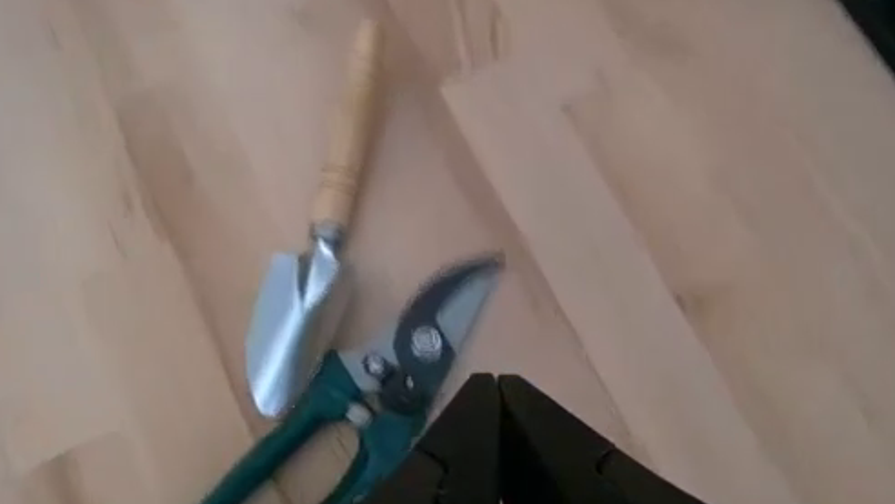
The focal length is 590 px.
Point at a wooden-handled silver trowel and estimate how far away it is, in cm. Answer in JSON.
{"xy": [301, 301], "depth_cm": 24.6}
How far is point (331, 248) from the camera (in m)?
0.252
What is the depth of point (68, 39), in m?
0.282
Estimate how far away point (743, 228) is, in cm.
26.2
